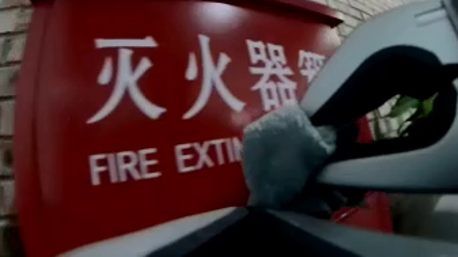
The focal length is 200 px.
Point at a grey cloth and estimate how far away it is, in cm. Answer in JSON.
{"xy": [284, 150], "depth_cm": 9.6}
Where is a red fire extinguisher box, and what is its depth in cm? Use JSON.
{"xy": [148, 67], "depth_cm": 13.5}
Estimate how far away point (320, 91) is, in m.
0.11
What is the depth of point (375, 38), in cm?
9.2
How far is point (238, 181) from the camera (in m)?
0.14
